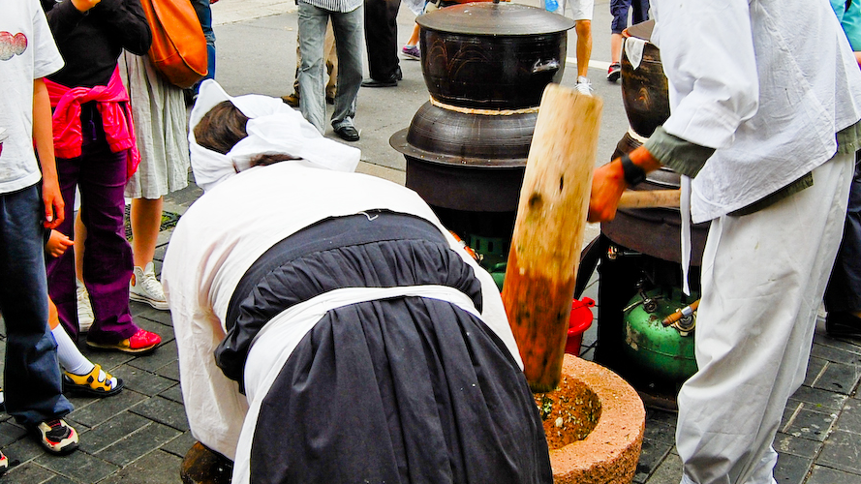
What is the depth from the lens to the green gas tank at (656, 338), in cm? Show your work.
Edges: (660, 289), (660, 384)
Actual size across the line of sight ≈ 36.8 cm
Size in the image = 384 − 289 = 95 px
Focal length ≈ 980 px
Distance = focal length × actual size / size in the image = 980 × 36.8 / 95 = 379.6 cm
